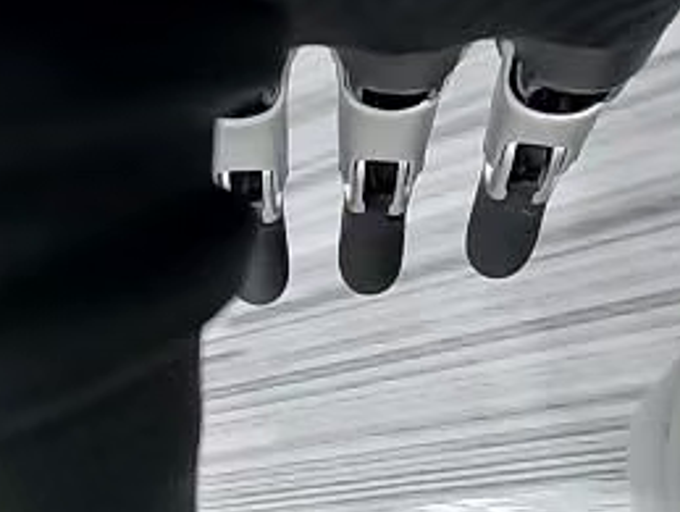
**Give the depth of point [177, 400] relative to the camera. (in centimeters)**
7

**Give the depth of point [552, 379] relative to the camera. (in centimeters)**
60

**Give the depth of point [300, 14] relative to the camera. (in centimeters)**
8

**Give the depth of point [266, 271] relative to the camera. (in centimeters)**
18

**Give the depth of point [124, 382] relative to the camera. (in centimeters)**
6

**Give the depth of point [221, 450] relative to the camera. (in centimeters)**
75

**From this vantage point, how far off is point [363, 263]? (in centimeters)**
19

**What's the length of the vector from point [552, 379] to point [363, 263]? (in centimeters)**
45

